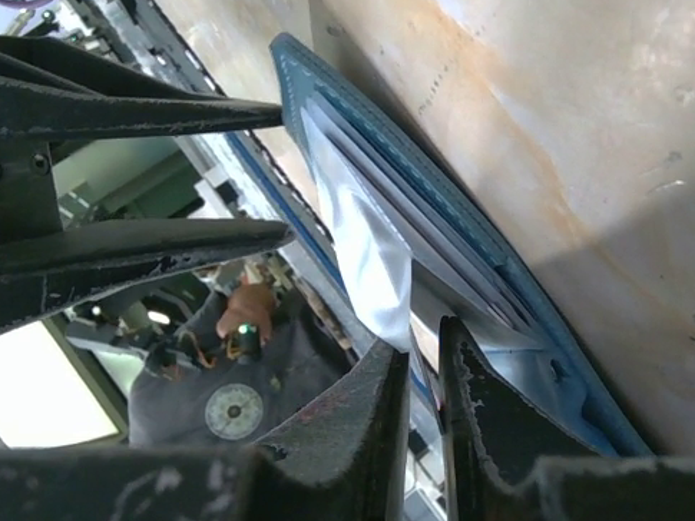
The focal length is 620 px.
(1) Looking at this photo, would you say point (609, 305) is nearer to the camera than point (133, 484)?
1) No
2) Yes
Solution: 1
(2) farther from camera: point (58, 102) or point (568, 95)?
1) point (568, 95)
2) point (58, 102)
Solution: 2
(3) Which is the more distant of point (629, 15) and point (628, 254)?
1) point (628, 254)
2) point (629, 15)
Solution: 1
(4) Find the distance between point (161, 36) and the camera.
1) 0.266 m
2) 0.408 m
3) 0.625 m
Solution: 2
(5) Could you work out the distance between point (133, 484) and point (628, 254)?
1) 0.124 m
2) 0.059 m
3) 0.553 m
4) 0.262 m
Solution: 2
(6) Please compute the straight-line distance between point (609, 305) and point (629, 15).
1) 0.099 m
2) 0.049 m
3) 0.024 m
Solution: 2
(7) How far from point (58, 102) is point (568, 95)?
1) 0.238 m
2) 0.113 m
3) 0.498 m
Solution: 2
